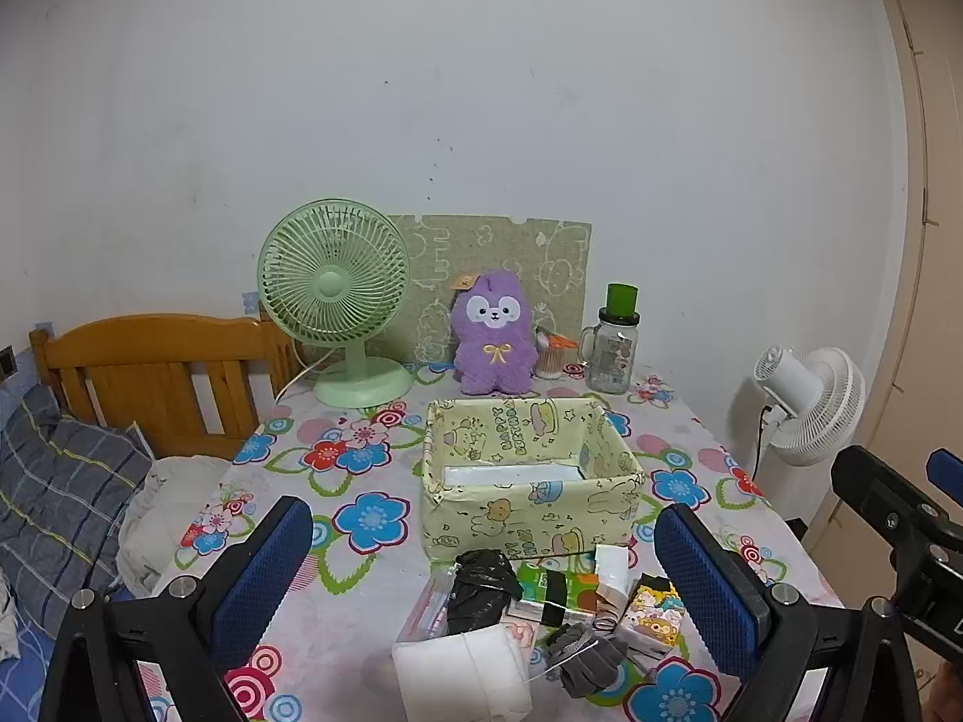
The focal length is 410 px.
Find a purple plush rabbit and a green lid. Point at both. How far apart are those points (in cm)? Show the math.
Purple plush rabbit: pixel (489, 317), depth ~ 68.1 cm
Green lid: pixel (619, 296), depth ~ 64.2 cm
Gap across the image ~ 21.6 cm
Depth gap = 68.1 - 64.2 = 3.9 cm
Distance = sqrt(gap across the image**2 + depth gap**2) = sqrt(21.6**2 + 3.9**2) = 21.9 cm
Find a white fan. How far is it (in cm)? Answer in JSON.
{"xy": [817, 389], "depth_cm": 67.2}
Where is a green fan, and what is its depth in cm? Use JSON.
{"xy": [333, 269], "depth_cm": 49.9}
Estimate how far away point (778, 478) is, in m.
1.044
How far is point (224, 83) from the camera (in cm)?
52.7
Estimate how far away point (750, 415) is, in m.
0.922
